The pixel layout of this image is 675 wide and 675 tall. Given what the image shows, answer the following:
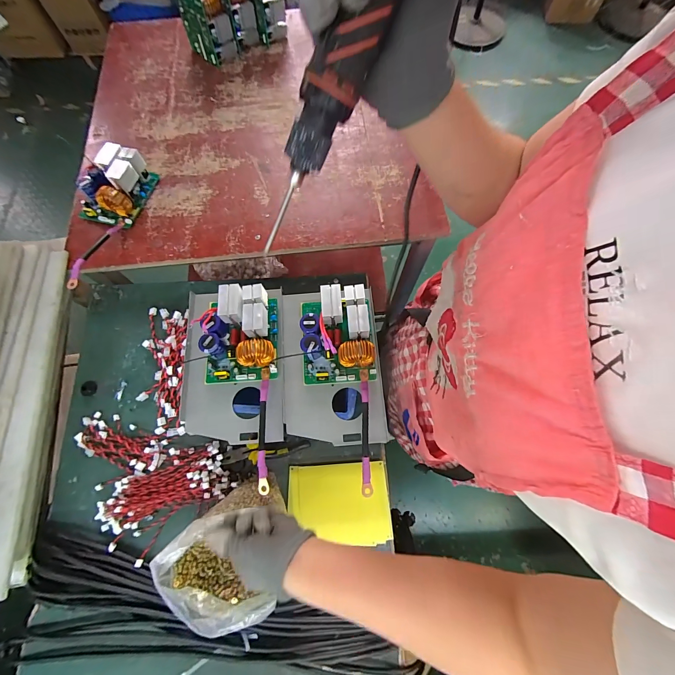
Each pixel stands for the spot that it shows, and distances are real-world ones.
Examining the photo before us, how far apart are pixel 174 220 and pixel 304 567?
2.208 ft

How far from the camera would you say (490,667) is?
0.796 ft

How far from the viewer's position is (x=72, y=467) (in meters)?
0.588

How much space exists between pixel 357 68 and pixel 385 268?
0.543 metres

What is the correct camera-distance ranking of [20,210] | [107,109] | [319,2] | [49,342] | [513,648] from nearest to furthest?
[319,2] < [513,648] < [49,342] < [107,109] < [20,210]

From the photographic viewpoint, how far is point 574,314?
0.183m

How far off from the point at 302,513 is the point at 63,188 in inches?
82.99

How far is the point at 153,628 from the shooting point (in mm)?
501

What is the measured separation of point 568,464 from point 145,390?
0.678m

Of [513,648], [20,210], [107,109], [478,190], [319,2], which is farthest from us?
[20,210]

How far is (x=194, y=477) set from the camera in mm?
555

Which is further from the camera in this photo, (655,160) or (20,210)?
(20,210)

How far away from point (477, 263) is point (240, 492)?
0.484m

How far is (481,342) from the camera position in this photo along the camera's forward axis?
0.239m

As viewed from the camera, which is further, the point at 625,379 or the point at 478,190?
the point at 478,190

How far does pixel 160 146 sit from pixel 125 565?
851 mm

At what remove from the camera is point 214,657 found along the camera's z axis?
1.613 feet

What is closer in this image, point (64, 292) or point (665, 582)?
point (665, 582)

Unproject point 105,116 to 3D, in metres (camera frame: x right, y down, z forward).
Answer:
(-0.549, -0.524, 0.758)

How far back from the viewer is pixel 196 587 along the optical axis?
1.447 ft

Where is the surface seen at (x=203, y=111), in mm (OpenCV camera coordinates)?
(-327, -550, 781)

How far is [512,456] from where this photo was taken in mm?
206

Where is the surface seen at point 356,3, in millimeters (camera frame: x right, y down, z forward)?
(11, -194, 186)
